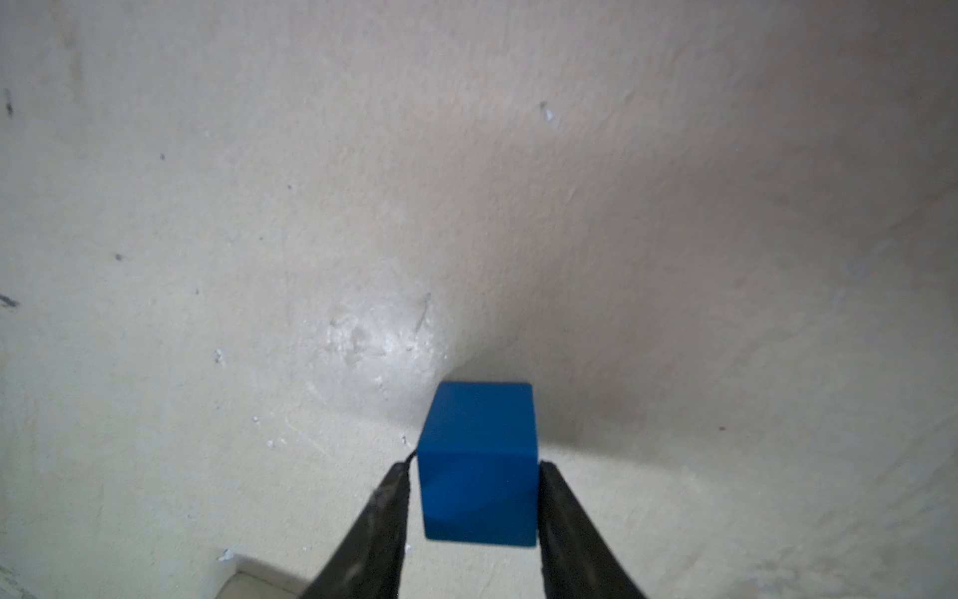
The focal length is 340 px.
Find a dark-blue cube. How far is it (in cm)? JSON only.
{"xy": [477, 450], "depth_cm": 8.2}
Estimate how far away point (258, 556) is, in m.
0.14
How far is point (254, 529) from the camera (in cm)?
14.0
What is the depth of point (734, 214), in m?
0.09
